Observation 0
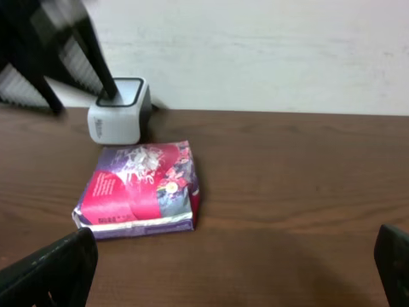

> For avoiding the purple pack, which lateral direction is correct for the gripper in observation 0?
right
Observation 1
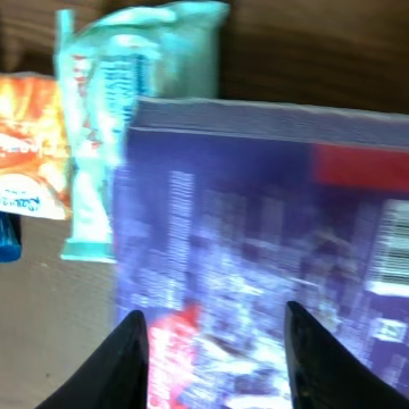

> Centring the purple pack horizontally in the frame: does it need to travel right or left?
left
